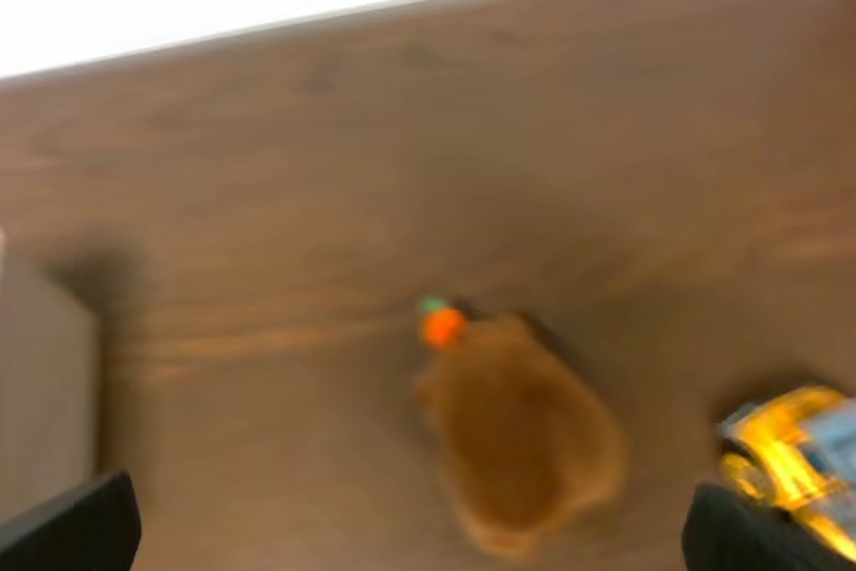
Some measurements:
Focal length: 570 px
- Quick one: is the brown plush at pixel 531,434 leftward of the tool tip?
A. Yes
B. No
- B.
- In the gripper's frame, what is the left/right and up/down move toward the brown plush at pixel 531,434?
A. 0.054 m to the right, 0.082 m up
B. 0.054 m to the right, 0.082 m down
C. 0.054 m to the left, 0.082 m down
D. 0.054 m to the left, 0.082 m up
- B.
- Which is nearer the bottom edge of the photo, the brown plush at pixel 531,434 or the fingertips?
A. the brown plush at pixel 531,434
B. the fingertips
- B.
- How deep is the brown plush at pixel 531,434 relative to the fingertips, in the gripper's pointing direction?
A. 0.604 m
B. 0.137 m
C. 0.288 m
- B.
